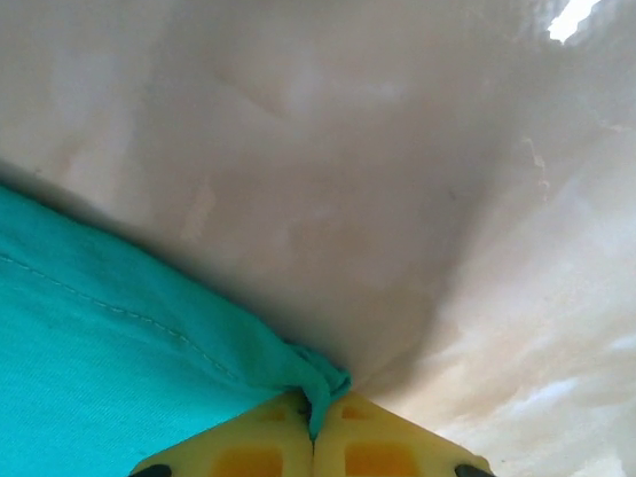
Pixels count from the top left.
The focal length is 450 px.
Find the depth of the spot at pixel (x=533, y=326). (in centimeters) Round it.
roughly 8 cm
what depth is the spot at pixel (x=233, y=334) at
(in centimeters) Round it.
roughly 8 cm
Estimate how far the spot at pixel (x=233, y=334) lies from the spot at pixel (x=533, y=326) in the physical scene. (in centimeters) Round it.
roughly 5 cm
